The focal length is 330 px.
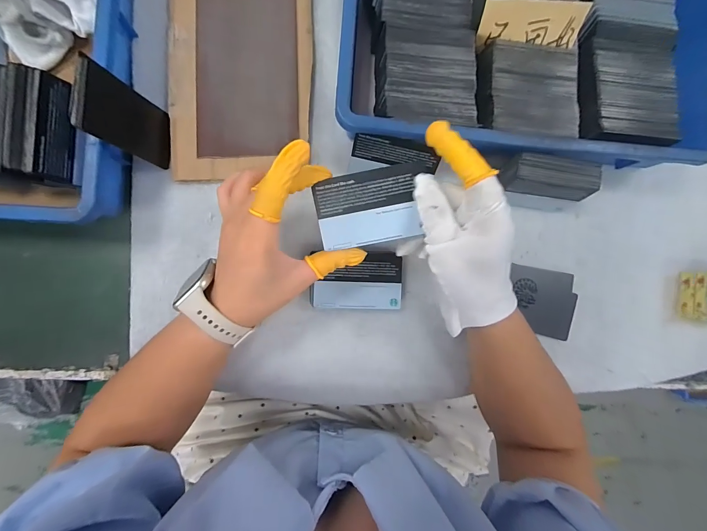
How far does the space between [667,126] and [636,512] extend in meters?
1.544

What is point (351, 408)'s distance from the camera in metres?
0.509

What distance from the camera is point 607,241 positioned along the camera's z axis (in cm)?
36.9

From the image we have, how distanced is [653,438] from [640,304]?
1.250 meters

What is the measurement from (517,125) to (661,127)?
145 millimetres

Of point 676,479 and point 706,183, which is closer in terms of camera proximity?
point 706,183

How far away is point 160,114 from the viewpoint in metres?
0.308

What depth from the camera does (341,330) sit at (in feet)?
1.103

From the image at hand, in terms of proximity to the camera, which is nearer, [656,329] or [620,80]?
[620,80]

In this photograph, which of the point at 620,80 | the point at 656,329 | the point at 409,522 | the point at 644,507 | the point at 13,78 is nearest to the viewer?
the point at 409,522

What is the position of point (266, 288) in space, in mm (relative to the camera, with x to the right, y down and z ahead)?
(-61, 16, 230)

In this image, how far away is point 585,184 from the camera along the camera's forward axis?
0.311 metres

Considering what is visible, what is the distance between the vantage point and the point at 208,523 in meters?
0.215

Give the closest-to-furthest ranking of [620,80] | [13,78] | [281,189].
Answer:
[281,189] < [13,78] < [620,80]

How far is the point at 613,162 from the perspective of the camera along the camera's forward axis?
1.157 ft

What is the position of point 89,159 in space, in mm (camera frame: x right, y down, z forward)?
(-206, -83, 255)

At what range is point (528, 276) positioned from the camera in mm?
352

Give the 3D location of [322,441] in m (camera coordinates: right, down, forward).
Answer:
(-0.031, 0.171, 0.319)

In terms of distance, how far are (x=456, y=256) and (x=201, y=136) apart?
26.3 centimetres

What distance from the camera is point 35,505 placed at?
8.37 inches

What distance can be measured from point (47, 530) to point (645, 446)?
167.2cm

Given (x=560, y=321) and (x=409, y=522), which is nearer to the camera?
(x=409, y=522)

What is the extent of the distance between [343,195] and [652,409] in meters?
1.527
